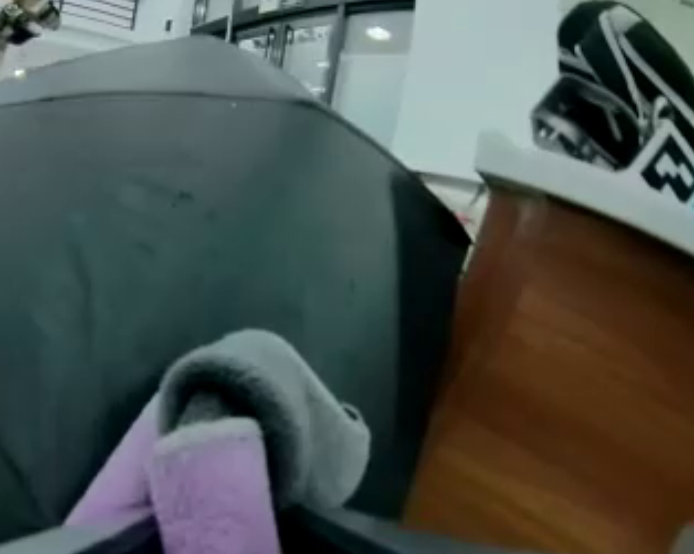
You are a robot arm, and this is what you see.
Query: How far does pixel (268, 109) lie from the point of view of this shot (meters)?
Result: about 0.213 meters
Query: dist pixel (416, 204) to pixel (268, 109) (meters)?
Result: about 0.128 meters
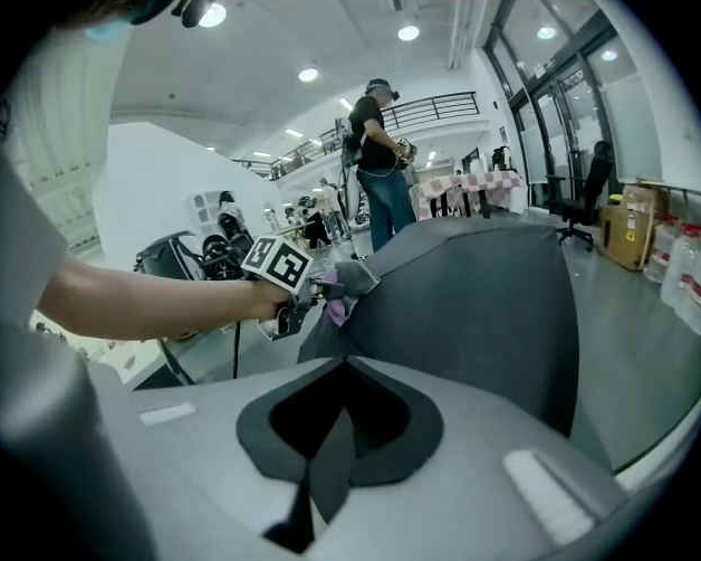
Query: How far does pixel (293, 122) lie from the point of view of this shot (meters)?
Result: about 4.702 meters
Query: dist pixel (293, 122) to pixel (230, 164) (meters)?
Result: about 3.815 meters
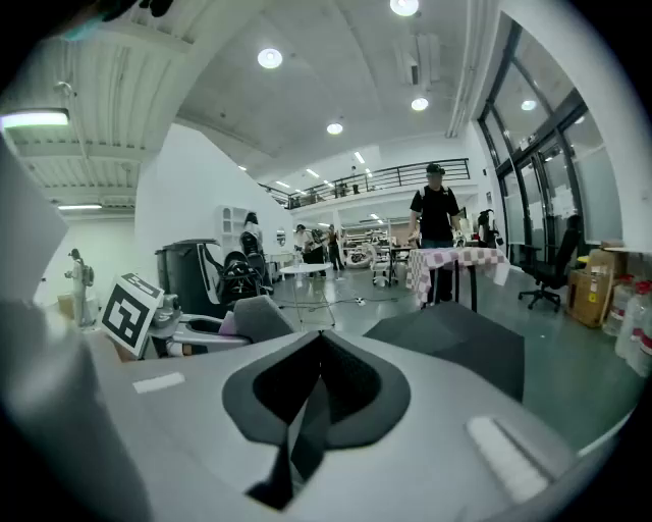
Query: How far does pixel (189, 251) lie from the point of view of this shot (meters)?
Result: about 1.466 meters
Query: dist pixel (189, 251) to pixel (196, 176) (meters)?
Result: about 1.942 meters
